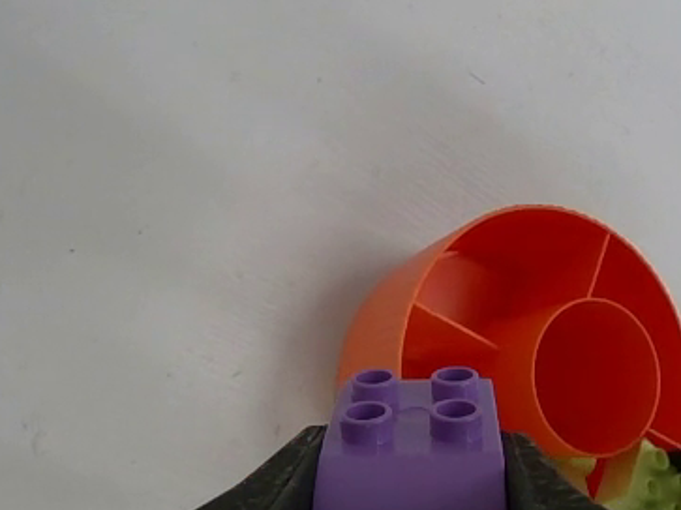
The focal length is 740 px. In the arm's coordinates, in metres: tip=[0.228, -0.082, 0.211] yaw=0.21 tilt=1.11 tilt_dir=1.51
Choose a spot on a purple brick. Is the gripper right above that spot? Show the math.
Purple brick: pixel (409, 509)
Spot straight below the gripper: (413, 444)
Gap right in the image ≈ -0.014 m
Gap up in the image ≈ -0.011 m
Image right, in the arm's axes = (cos(yaw), sin(yaw)) = (cos(0.21), sin(0.21)) = (0.978, 0.208)
Image up, in the arm's axes = (-sin(yaw), cos(yaw)) = (-0.208, 0.978)
Move = gap right × image right + gap up × image up = -0.014 × (0.978, 0.208) + (-0.011) × (-0.208, 0.978) = (-0.011, -0.014) m
Goal = tip + move = (0.228, -0.082) + (-0.011, -0.014) = (0.217, -0.096) m
Distance to move = √((-0.011)² + (-0.014)²) = 0.018 m
Lined up (within 0.02 m)? 0.018 < 0.02, so yes
